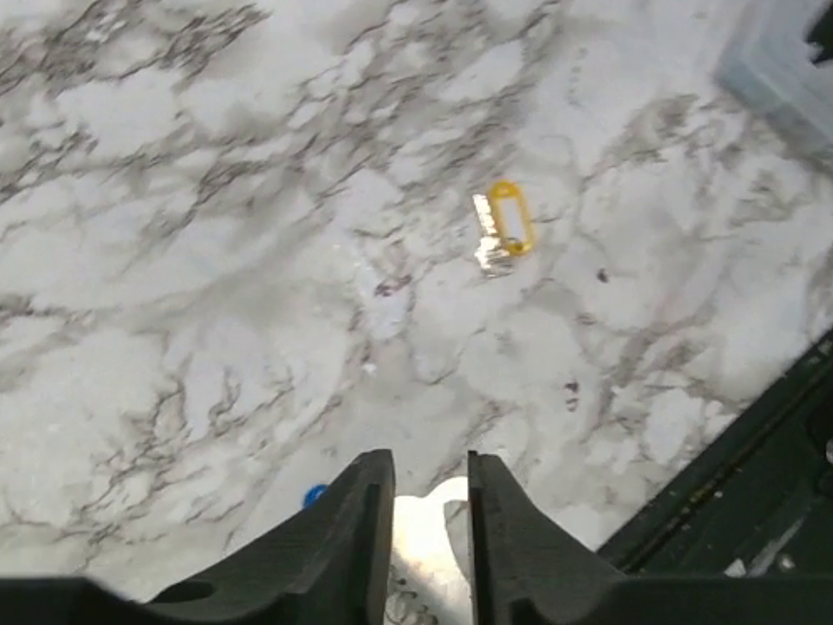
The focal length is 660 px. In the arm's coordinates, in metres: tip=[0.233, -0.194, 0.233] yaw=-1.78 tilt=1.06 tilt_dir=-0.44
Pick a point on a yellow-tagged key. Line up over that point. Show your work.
Yellow-tagged key: pixel (505, 196)
Going straight down, the gripper lands at: (293, 474)
Gap right in the picture ~ 0.124 m
Gap up in the picture ~ 0.175 m
Picture right, in the arm's axes = (cos(yaw), sin(yaw)) = (cos(-1.78), sin(-1.78)) = (-0.208, -0.978)
Picture up, in the arm's axes = (-sin(yaw), cos(yaw)) = (0.978, -0.208)
Move = gap right * picture right + gap up * picture up = 0.124 * (-0.208, -0.978) + 0.175 * (0.978, -0.208) = (0.145, -0.158) m
Goal = tip + move = (0.233, -0.194) + (0.145, -0.158) = (0.378, -0.352) m
Length of the move = sqrt(0.145**2 + (-0.158)**2) = 0.214 m
Lined up to begin with (within 0.02 m)? 0.214 >= 0.02, so no
